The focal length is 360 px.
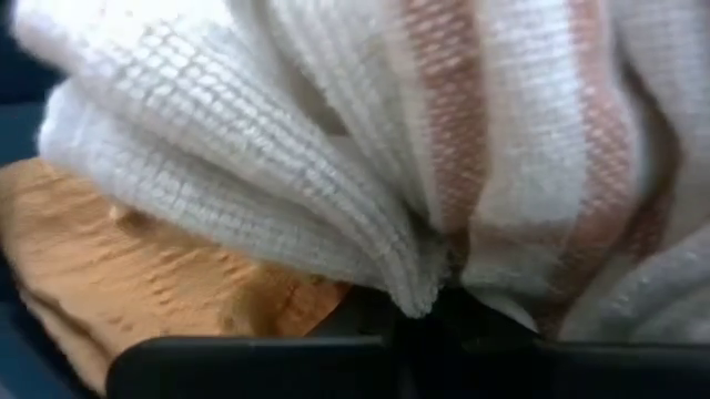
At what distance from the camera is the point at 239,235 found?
0.07 metres

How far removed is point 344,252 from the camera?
75mm

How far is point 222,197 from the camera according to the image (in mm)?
70

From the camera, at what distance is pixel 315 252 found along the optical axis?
0.07 m

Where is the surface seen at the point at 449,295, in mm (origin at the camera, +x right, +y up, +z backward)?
(19, -19, -73)

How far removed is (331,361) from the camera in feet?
0.11

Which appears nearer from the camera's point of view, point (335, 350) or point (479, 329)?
point (335, 350)

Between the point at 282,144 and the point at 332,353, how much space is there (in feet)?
0.13

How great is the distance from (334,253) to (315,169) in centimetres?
1.9

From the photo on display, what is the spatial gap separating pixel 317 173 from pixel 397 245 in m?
0.02

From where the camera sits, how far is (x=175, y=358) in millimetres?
35

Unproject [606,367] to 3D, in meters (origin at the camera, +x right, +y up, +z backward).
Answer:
(0.024, -0.016, -0.034)

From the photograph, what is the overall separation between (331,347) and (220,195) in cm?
4.5

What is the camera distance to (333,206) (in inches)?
2.62

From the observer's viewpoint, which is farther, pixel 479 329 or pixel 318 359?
pixel 479 329

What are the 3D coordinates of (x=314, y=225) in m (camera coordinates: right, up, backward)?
(-0.009, -0.004, -0.074)

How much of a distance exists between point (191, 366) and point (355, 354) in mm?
17

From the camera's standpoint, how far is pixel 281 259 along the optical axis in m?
0.07

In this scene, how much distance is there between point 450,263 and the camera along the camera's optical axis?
0.256 feet
